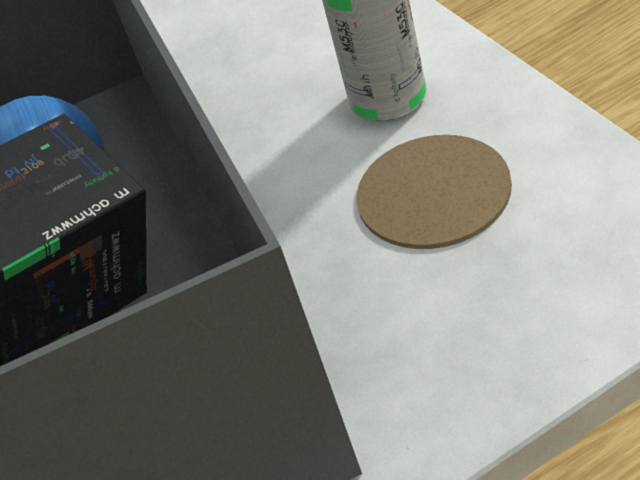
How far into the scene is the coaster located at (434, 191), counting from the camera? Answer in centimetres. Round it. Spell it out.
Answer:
Sixty-nine centimetres.
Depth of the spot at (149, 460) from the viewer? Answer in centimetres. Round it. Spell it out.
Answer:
Fifty centimetres.
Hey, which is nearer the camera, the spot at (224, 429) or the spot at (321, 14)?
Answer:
The spot at (224, 429).
